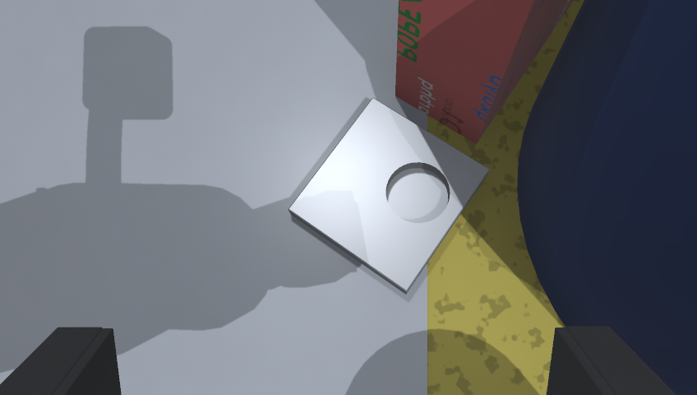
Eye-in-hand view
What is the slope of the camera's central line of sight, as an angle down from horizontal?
around 73 degrees
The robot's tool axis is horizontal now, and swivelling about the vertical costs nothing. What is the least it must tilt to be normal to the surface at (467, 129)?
around 0 degrees
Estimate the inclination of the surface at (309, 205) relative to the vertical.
around 90 degrees
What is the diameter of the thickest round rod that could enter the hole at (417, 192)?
around 3.0cm
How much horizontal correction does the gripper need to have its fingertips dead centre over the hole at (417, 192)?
around 8.6cm
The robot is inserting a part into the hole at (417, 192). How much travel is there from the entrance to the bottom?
around 0.8cm
